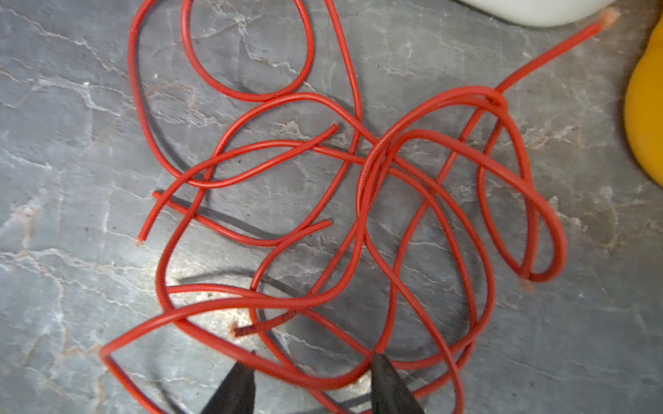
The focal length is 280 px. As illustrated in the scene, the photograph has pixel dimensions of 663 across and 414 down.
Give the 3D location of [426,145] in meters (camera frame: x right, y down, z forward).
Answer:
(0.044, -0.027, 0.134)

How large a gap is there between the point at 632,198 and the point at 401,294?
11.4 centimetres

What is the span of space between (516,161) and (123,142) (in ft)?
0.609

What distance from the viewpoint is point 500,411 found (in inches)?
5.21

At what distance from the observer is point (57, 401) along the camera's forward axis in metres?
0.121

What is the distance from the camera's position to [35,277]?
122 mm

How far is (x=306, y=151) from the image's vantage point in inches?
5.17

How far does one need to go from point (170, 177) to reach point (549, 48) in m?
0.188

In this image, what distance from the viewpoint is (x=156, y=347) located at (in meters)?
0.124

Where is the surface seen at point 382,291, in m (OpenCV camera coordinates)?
(0.023, 0.037, 0.131)

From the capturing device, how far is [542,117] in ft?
0.452

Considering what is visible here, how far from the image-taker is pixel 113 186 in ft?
0.412

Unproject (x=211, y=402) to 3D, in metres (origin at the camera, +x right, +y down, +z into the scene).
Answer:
(-0.030, 0.046, 0.067)

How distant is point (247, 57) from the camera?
0.131 meters

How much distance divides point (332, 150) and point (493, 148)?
74 mm

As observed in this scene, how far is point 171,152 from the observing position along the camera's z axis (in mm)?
128

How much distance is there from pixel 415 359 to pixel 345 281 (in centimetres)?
5.3

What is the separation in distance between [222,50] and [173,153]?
2.05 inches
